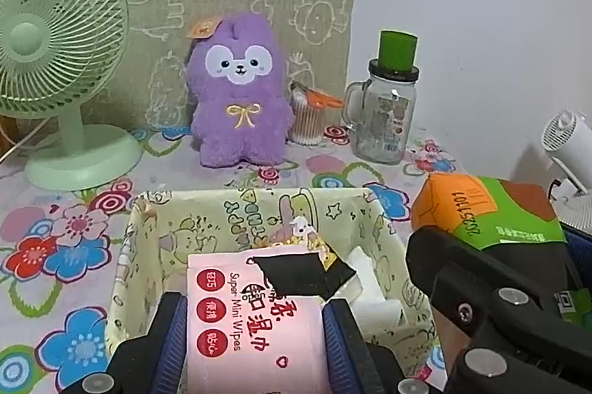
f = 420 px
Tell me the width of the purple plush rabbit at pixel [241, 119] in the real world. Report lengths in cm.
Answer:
Looks like 12.5 centimetres.
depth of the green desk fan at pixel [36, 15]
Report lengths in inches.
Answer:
Close to 13.8 inches.
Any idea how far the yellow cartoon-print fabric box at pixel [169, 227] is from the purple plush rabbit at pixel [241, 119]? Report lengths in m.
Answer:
roughly 0.245 metres
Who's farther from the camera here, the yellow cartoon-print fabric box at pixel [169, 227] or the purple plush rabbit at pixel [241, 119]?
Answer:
That's the purple plush rabbit.
